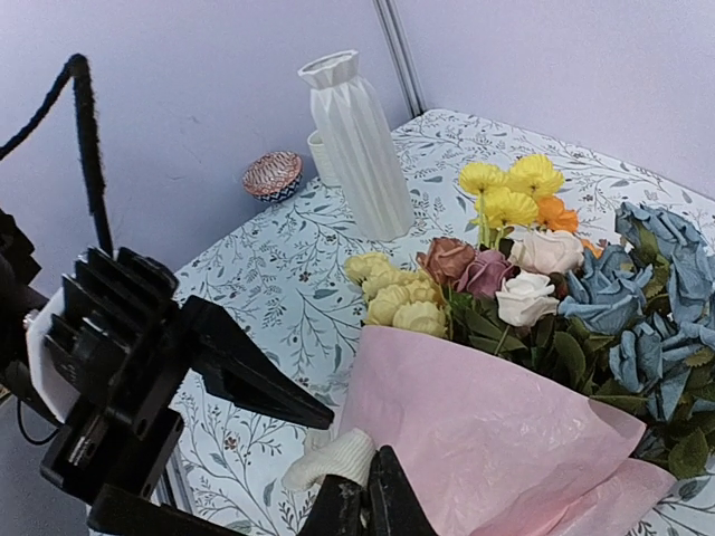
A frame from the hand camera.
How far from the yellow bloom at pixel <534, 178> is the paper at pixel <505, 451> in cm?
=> 29.7 centimeters.
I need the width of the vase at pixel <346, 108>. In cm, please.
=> 7.5 centimeters.
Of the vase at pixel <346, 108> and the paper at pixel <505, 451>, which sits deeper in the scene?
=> The vase.
